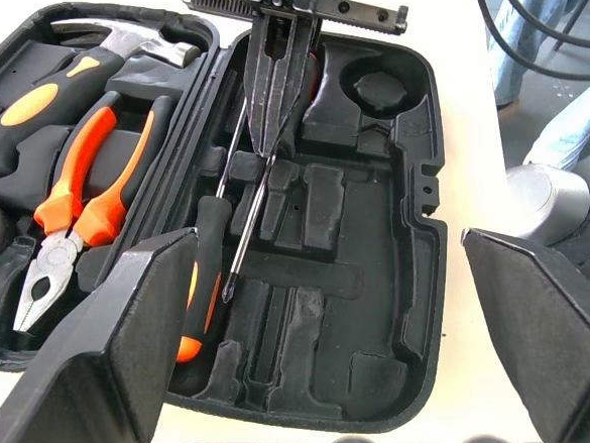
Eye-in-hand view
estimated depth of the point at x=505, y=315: 82mm
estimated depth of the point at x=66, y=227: 197mm
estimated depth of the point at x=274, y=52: 205mm
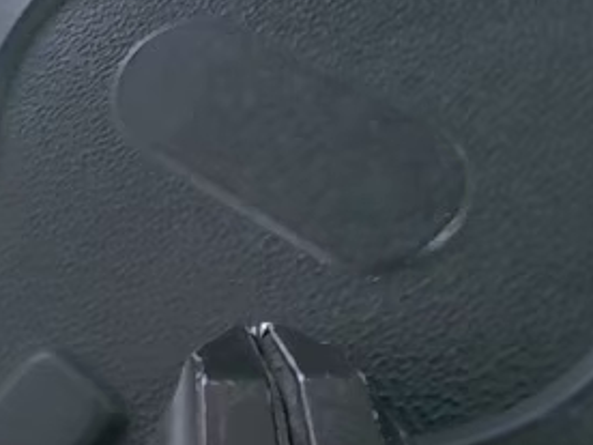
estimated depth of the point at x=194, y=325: 106mm
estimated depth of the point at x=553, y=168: 104mm
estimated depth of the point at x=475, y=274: 100mm
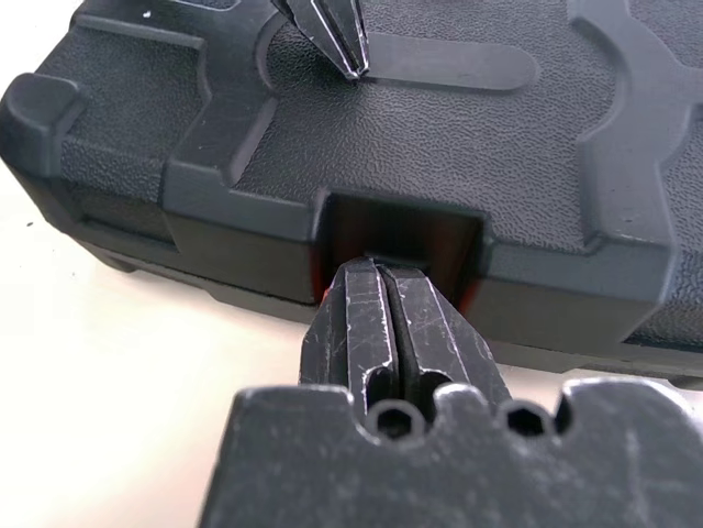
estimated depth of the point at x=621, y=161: 104mm
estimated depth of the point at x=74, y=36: 133mm
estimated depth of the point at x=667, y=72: 121mm
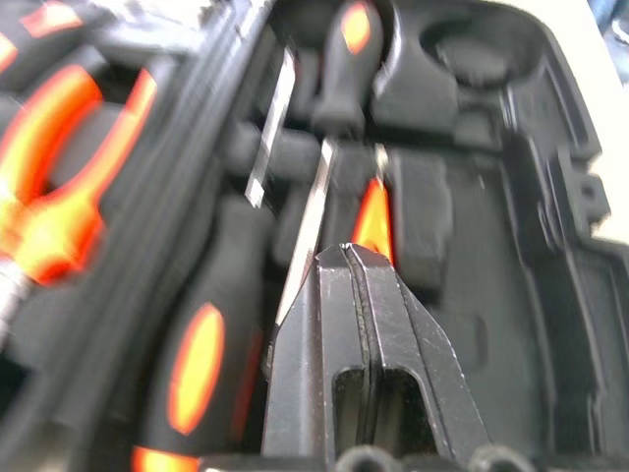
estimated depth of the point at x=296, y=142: 143mm
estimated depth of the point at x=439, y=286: 121mm
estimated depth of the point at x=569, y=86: 159mm
